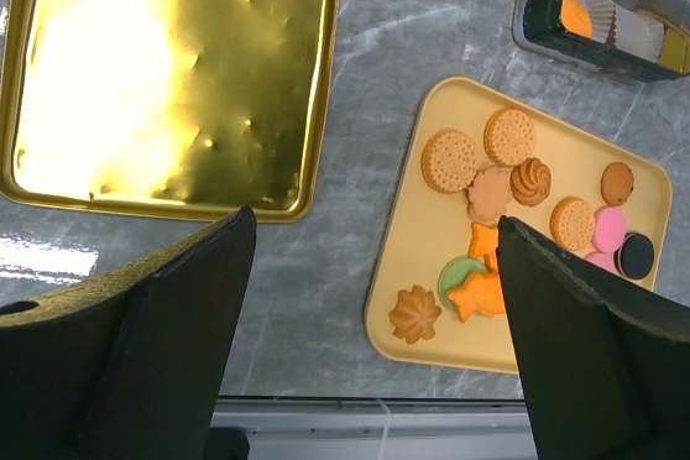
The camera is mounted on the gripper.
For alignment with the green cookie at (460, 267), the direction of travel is right.
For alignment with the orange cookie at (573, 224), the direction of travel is right.
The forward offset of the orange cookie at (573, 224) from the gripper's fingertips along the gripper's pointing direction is 0.158 metres.
